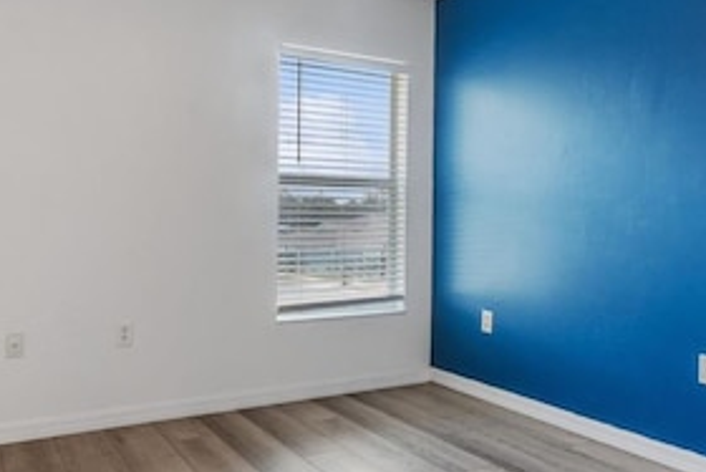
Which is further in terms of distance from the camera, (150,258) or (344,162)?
(344,162)

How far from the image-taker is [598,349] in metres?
3.14

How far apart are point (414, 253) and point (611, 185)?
53.5 inches

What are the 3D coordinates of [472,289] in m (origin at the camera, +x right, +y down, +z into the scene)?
(0.70, 0.31, 3.85)

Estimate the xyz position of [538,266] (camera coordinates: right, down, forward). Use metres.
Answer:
(0.97, 0.15, 3.44)

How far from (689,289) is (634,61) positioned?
41.2 inches

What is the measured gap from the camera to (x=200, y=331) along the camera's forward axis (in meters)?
3.34

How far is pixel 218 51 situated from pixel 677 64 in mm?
2194

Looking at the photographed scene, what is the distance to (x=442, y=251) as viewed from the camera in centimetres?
407

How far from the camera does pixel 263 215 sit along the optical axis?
3505 mm

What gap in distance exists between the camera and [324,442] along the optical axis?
9.81 feet

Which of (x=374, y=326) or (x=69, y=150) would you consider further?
(x=374, y=326)

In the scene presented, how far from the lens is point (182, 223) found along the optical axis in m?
3.27

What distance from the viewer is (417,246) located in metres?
4.09

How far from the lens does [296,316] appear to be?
3670 millimetres

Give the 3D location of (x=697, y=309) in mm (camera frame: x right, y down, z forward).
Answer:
(1435, 299, 2765)

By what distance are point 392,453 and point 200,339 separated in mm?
1153

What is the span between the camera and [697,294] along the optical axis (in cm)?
276

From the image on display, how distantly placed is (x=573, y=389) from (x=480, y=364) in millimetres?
645

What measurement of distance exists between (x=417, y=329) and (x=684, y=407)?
5.44 ft
